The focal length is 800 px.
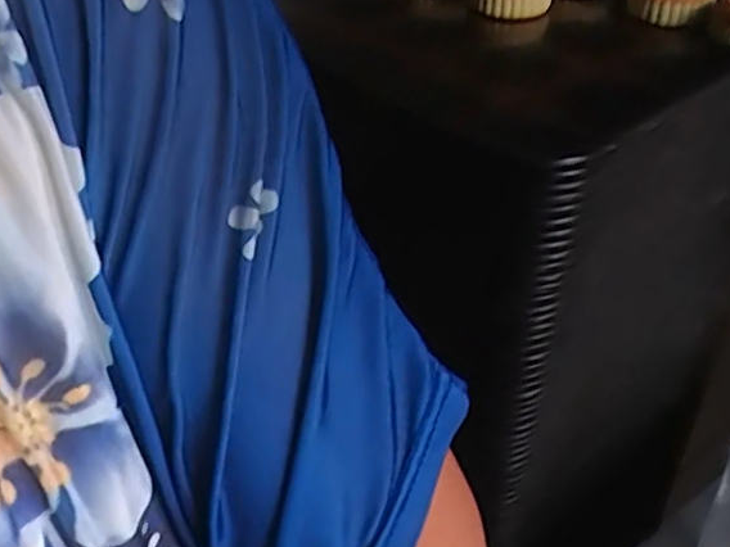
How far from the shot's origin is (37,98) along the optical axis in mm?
180

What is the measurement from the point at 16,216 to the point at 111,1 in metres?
0.053

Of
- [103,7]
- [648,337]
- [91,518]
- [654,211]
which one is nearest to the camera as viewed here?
[103,7]

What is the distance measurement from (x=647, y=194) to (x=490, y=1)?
268mm

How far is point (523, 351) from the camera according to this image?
54.1 centimetres

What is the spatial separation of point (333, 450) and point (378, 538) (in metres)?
0.036

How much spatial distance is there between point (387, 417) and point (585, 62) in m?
0.508

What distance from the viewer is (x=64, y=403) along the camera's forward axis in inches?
8.14

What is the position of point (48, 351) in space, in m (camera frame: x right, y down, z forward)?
(-0.076, 0.019, 0.201)

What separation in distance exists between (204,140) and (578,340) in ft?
1.625

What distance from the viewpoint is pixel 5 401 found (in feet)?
0.648

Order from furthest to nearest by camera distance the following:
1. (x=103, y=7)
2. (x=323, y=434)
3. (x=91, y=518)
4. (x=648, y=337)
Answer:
(x=648, y=337)
(x=323, y=434)
(x=91, y=518)
(x=103, y=7)

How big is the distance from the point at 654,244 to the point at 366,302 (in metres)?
0.453

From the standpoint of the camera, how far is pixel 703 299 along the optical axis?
729 mm

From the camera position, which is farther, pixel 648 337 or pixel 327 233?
pixel 648 337

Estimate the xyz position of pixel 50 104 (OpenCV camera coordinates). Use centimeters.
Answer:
(-7.0, -3.8, 18.3)

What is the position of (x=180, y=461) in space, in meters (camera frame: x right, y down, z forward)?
(-0.054, 0.055, 0.244)

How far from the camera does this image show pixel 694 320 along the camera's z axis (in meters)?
0.735

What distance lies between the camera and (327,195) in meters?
0.231

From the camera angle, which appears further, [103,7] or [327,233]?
[327,233]

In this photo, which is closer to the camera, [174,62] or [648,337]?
[174,62]

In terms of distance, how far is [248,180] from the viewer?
0.692 ft

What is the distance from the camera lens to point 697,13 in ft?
2.287
